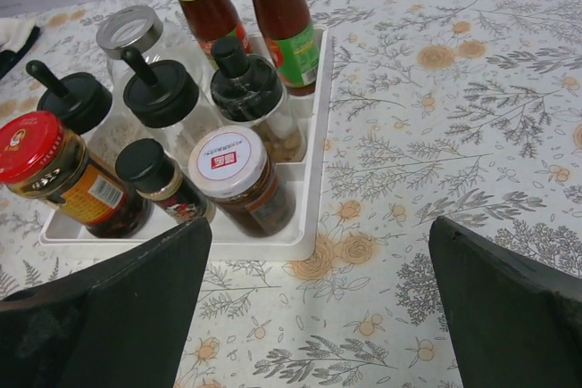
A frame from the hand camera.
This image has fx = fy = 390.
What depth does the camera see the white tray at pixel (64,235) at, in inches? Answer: about 15.5 in
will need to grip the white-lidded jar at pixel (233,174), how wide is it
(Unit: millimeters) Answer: about 55 mm
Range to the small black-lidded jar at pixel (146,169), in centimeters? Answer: about 29.5 cm
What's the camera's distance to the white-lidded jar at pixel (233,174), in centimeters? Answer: about 28.5 cm
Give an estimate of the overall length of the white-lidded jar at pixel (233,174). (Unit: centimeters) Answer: about 10.8 cm
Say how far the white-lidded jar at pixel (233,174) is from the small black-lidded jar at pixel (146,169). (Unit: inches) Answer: about 2.8 in
